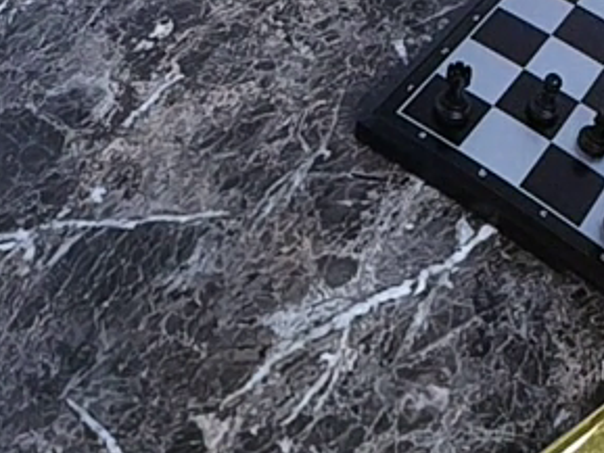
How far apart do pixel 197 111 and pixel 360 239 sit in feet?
0.34

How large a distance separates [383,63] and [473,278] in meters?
0.12

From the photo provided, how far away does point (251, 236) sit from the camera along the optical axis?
0.31 m

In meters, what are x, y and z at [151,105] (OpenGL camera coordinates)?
(-0.074, 0.062, -0.352)

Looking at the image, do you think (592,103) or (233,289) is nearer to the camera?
(233,289)

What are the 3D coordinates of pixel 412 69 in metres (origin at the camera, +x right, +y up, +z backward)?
(0.054, 0.075, -0.337)

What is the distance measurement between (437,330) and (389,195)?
2.63 inches

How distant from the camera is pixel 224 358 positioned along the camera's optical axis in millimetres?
285

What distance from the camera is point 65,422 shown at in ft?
0.89

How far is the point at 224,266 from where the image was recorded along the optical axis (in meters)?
0.31

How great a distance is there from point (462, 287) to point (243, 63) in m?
0.16

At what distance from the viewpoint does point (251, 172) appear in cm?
33.0

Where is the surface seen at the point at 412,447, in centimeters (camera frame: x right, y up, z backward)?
(4.4, -8.4, -26.5)

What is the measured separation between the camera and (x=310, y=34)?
1.223 ft

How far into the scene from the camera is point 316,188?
0.32 m

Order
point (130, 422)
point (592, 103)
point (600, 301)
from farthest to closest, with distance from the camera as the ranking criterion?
point (592, 103) → point (600, 301) → point (130, 422)

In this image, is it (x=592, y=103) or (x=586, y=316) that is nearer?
(x=586, y=316)

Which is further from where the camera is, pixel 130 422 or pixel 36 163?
pixel 36 163

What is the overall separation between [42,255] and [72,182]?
41mm

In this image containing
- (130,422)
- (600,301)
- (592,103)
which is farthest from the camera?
(592,103)

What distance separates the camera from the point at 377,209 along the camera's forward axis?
31.8 cm

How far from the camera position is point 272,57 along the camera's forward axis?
1.198 ft

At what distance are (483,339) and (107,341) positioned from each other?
156 mm
